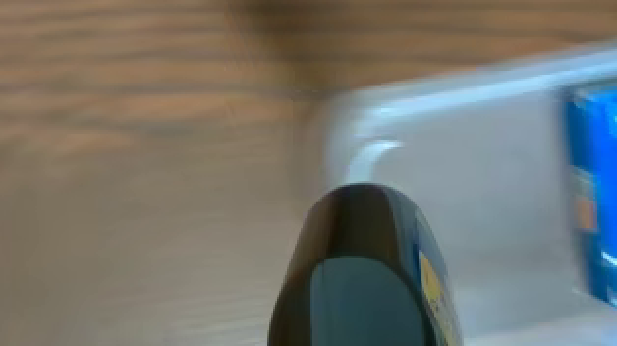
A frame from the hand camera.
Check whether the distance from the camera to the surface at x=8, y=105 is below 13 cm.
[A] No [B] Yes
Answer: [A] No
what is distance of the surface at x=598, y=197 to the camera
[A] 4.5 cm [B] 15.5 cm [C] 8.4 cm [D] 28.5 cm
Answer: [D] 28.5 cm
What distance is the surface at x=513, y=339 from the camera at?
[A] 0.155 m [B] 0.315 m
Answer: [B] 0.315 m
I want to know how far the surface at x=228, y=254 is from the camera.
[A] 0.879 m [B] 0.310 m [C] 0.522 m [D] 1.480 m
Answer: [B] 0.310 m
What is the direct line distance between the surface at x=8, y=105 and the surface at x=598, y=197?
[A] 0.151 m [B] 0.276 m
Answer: [B] 0.276 m
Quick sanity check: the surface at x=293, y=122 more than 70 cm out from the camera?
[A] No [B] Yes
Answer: [A] No
